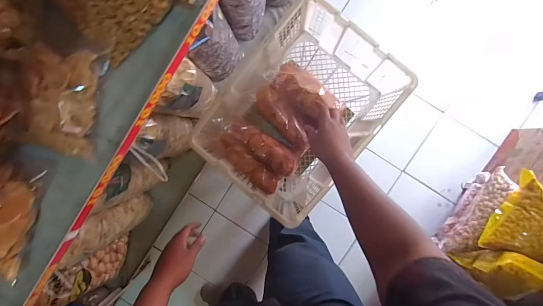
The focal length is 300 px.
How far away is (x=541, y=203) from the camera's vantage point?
0.863 metres

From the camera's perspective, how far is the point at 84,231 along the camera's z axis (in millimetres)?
730

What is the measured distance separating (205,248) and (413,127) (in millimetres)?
1041

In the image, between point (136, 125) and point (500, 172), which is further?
point (500, 172)

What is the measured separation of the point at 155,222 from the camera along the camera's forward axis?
1.143 meters

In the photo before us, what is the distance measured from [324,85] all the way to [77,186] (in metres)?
0.667

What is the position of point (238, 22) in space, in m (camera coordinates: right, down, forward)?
(-0.104, -0.398, 0.924)

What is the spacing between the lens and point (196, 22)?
424 mm

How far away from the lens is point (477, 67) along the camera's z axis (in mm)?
1467

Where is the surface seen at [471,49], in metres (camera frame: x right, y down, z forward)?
(0.932, -0.482, 1.459)

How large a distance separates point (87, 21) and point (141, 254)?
0.959 meters

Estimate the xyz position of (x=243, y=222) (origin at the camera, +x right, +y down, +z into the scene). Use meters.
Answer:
(-0.128, 0.310, 1.337)

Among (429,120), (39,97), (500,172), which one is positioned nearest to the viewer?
(39,97)

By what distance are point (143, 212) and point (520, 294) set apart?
3.722ft

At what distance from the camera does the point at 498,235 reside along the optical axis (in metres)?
0.893

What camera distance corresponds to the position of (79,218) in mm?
432

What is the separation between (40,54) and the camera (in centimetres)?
39.6

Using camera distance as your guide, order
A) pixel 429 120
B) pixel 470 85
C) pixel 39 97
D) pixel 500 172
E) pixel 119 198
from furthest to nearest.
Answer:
1. pixel 470 85
2. pixel 429 120
3. pixel 500 172
4. pixel 119 198
5. pixel 39 97

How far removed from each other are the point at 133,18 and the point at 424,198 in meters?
1.306

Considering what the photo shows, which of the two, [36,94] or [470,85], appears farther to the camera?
[470,85]

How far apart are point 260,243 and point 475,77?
4.201 feet

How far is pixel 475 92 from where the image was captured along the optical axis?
4.870 feet

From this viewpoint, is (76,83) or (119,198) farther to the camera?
(119,198)
